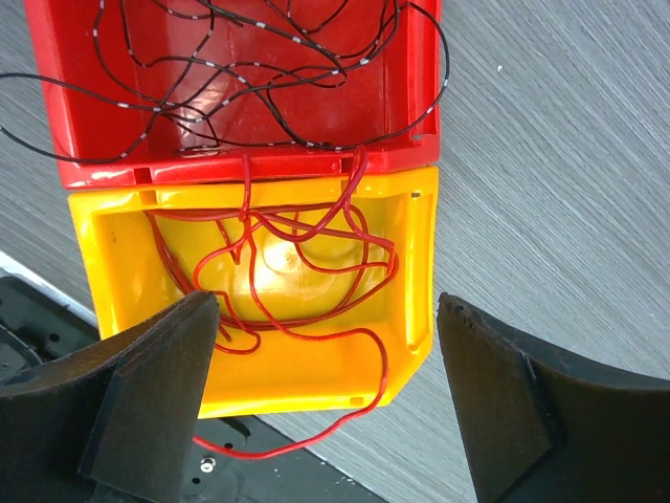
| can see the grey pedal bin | No |
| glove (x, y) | No glove visible |
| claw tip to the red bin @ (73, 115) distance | 5.1 inches |
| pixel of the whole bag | Not found |
